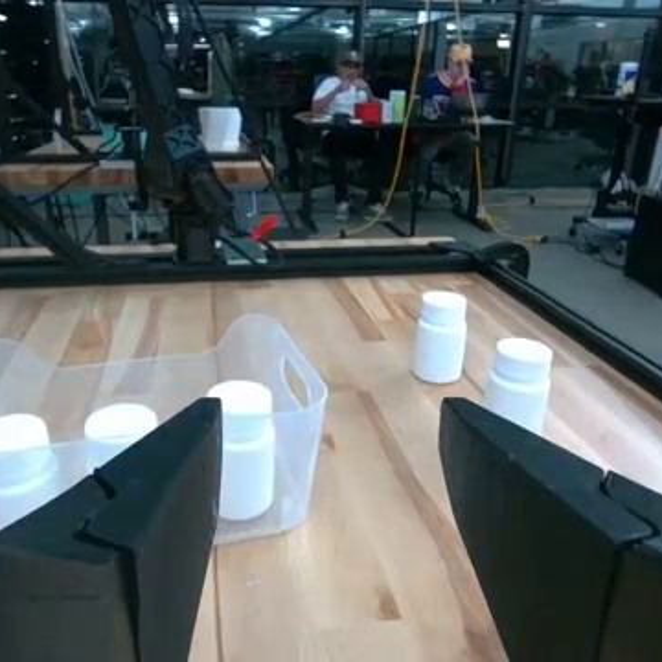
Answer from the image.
1. If a printed copy of the photo were rotated by 180 degrees once, where would the round cap at pixel x=521, y=355 be, right or left?
Left.
2. Suppose I mirror this picture across its horizontal axis. Would the bottle at pixel x=440, y=350 then appear on the left or right?
Right.
3. Is more or less of the round cap at pixel x=521, y=355 found on the photo's right half than on its left half?
More.
